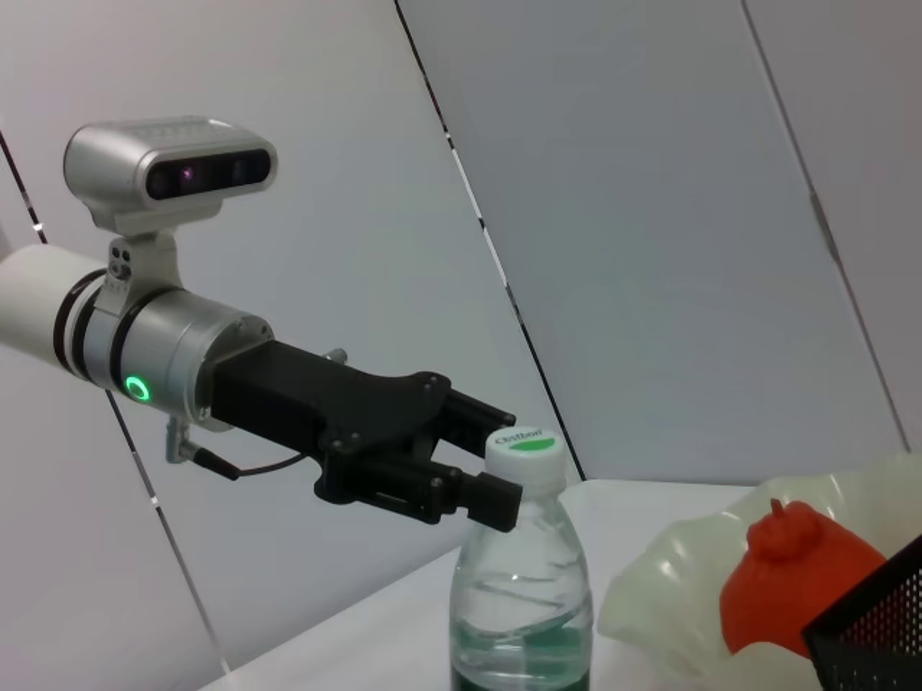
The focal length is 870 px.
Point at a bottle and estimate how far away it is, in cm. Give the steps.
Location: (520, 618)
Edge pixels: (460, 559), (584, 559)
Span in the image = 584 - 460 = 124 px
True span: about 5.5 cm
Depth = focal length * true span / span in the image = 870 * 5.5 / 124 = 38.6 cm
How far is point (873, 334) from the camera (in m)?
0.59
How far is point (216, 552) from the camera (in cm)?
81.8
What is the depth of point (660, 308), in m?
0.76
